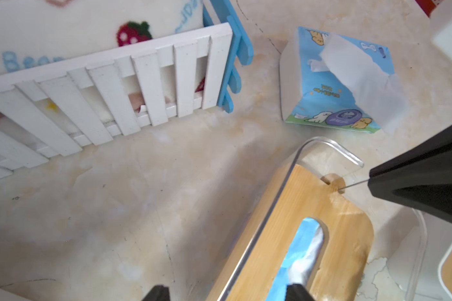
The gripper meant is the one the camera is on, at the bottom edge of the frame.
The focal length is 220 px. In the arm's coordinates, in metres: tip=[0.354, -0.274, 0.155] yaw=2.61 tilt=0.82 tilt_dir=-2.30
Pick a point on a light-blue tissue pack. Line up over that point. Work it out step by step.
Light-blue tissue pack: at (327, 107)
Going straight down, the gripper lands at: (197, 272)
Offset right in the picture: about 0.138 m
Offset up in the picture: about 0.168 m
Picture right, in the arm's axes = (cos(yaw), sin(yaw)) = (cos(2.61), sin(2.61)) = (-0.862, 0.507)
Picture up, in the arm's axes = (-sin(yaw), cos(yaw)) = (-0.507, -0.862)
Move = offset right * picture right + offset up * picture up = 0.138 * (-0.862, 0.507) + 0.168 * (-0.507, -0.862) = (-0.204, -0.075) m
Goal = tip + move = (0.354, -0.274) + (-0.204, -0.075) = (0.150, -0.349) m
Length of the move = sqrt((-0.204)^2 + (-0.075)^2) = 0.217 m
Lined up before the move (within 0.02 m)? 0.217 >= 0.02, so no
